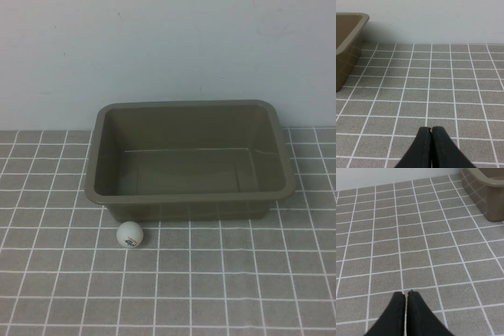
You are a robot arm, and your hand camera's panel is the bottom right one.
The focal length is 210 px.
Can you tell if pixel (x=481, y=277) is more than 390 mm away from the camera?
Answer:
No
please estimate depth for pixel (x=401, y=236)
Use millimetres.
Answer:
The depth is 379 mm.
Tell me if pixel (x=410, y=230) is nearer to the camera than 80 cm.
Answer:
Yes
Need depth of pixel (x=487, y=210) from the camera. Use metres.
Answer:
I'd say 0.389 m.
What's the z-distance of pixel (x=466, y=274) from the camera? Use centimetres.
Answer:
30.9 cm, roughly.
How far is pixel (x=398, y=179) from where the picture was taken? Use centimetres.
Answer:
Roughly 54.8 cm from the viewpoint.
